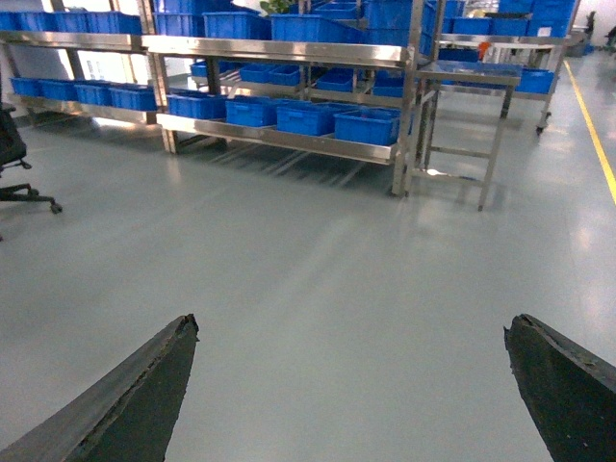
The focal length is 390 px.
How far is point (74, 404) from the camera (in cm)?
6.7
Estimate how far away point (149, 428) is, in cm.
7.6
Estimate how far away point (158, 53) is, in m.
2.785
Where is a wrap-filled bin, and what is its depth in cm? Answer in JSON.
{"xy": [195, 105], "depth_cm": 275.5}
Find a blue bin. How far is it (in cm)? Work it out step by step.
Location: (364, 125)
Endpoints: (335, 124), (399, 127)
Span in the image = sqrt((399 - 335)**2 + (127 - 124)**2) = 64 px
Actual span ~ 39.8 cm
Depth = focal length * actual span / span in the image = 390 * 39.8 / 64 = 242.5 cm
